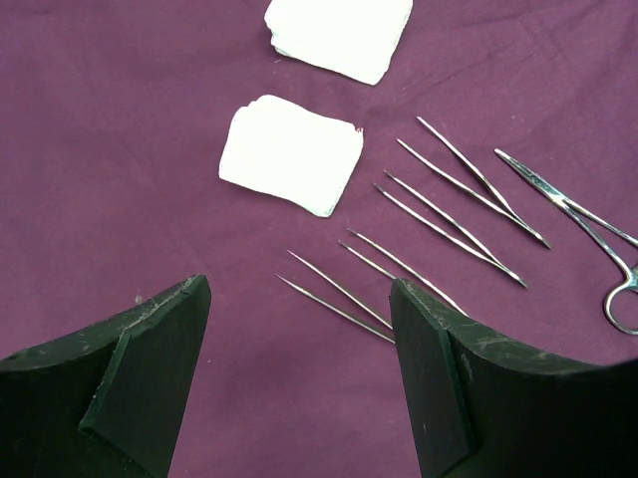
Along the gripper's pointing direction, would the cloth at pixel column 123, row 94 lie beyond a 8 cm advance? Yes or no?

Yes

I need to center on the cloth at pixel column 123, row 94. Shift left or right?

Left

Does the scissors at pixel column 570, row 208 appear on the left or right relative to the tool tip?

Right

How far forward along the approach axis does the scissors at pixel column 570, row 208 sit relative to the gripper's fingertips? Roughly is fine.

Approximately 7 cm

